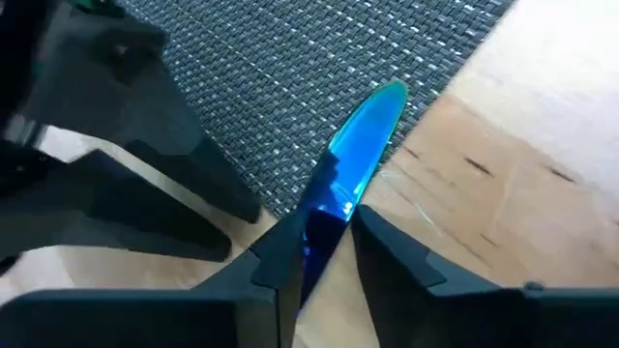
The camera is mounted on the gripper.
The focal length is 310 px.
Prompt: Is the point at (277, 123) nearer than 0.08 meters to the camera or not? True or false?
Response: False.

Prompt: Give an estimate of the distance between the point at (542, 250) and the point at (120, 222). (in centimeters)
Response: 13.1 centimeters.

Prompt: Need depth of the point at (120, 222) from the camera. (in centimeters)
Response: 10.7 centimeters.

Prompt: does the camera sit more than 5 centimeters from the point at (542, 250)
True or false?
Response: True.

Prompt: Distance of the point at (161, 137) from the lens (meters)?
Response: 0.096 meters.

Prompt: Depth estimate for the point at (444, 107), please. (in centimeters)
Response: 10.0 centimeters.

